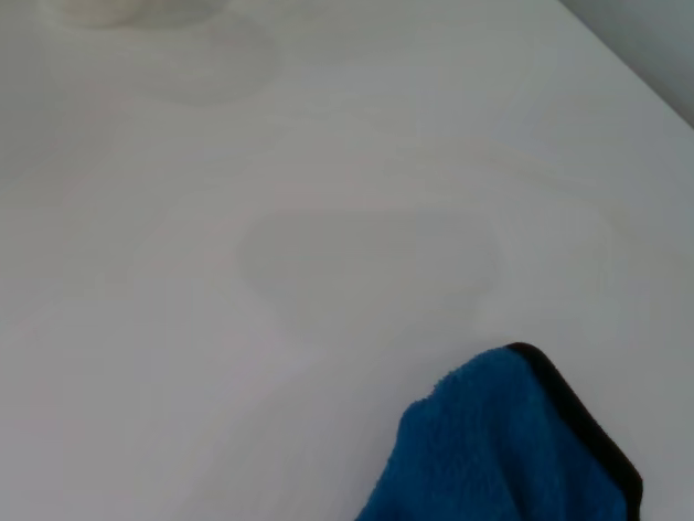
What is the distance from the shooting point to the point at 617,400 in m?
0.24

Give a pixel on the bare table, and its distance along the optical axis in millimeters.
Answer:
(213,360), 236 millimeters

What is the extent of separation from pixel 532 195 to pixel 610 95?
0.293 ft

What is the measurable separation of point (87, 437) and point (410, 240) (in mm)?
141

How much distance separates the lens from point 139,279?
0.824 feet

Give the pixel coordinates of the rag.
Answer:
(489, 459)

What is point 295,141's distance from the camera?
301mm

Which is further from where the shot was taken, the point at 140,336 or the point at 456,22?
the point at 456,22

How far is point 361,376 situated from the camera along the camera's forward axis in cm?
23.8

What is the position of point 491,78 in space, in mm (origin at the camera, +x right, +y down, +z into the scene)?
(74, -93, 342)

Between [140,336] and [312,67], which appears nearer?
[140,336]

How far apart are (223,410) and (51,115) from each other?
0.16 metres

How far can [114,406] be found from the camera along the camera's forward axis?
0.22 metres

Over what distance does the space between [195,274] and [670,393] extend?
183 mm

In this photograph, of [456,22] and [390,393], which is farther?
[456,22]

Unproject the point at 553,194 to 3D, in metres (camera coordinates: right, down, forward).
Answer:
(0.092, -0.029, 0.300)

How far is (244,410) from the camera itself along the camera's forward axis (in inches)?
8.91

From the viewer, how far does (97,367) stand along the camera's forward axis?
0.23 m

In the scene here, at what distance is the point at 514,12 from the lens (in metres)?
0.38
